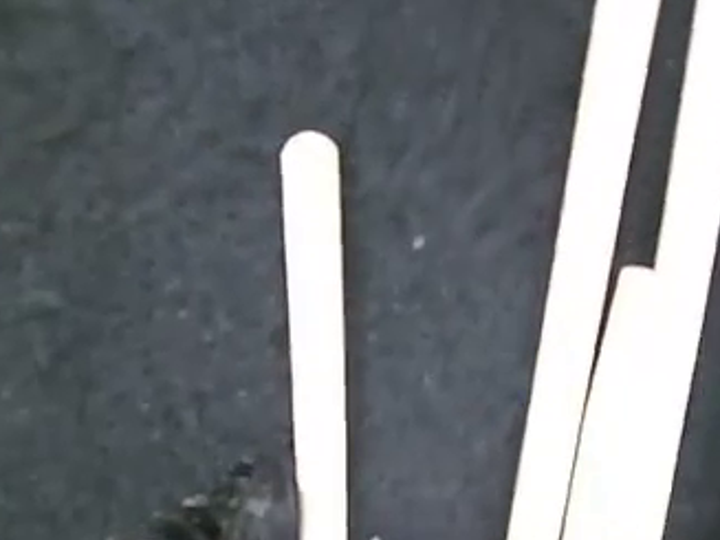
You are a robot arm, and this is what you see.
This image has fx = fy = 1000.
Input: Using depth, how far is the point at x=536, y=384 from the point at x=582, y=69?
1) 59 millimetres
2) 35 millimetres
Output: 2
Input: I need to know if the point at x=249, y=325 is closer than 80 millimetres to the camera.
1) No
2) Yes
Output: 1
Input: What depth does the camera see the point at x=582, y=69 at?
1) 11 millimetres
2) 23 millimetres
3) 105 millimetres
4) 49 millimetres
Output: 3
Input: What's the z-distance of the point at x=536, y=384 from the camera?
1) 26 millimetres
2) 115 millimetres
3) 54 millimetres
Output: 2
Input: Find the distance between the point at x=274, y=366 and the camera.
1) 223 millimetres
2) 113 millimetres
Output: 2
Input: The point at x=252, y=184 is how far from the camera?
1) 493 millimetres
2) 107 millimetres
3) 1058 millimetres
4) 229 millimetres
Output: 2
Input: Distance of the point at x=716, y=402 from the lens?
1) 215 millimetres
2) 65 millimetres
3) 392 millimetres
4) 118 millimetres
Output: 4
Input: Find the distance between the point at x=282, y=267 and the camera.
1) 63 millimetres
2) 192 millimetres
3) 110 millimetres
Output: 3
